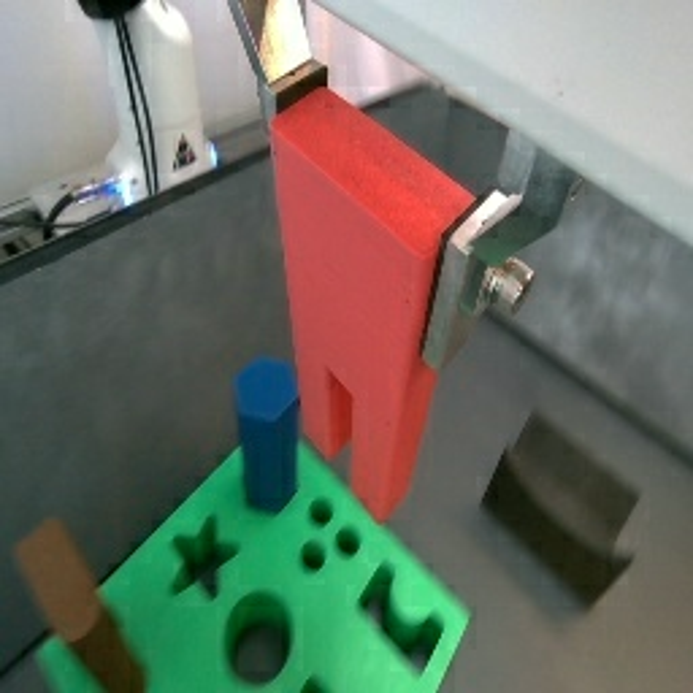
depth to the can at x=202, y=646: Not in this picture
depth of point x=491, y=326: 618 mm
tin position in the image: No tin in view
